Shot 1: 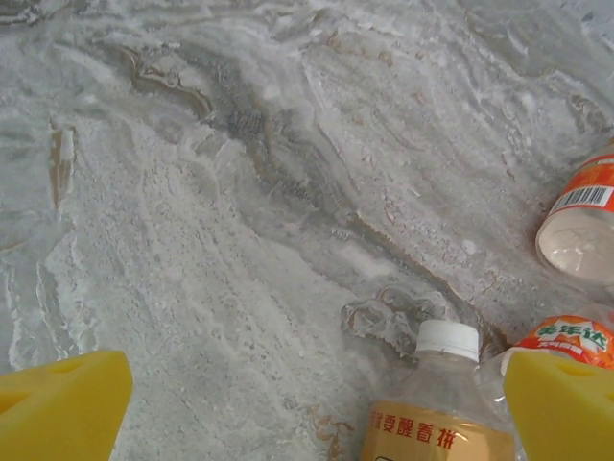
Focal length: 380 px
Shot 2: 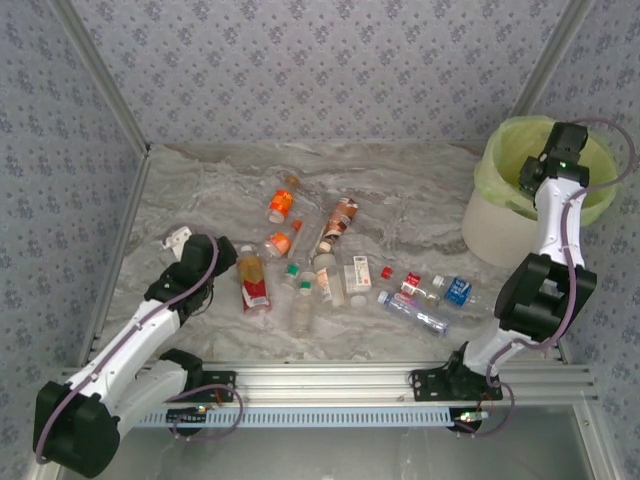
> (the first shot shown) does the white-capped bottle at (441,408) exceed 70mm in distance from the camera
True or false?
true
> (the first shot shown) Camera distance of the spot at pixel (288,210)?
Its depth is about 237mm.
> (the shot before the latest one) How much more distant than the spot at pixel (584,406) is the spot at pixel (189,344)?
Around 128mm, I think.
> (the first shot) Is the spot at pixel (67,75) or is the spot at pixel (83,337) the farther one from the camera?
The spot at pixel (67,75), by depth.
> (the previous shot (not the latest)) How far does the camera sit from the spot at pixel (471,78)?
Maybe 329mm.
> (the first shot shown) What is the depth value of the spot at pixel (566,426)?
72mm, roughly.
